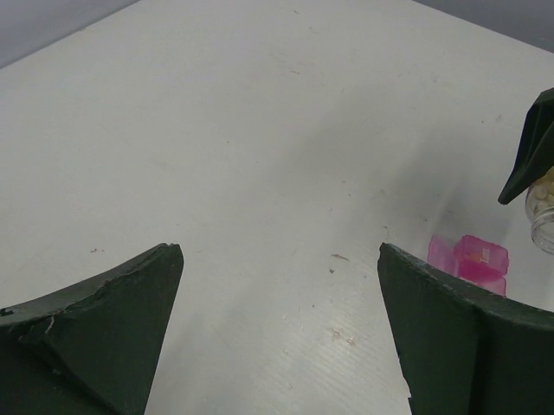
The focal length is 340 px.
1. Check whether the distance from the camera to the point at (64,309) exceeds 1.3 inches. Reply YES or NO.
YES
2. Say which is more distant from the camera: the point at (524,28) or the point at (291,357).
the point at (524,28)
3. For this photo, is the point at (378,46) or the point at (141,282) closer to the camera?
the point at (141,282)
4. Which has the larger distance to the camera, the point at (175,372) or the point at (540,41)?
the point at (540,41)
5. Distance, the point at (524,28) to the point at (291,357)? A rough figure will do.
24 inches
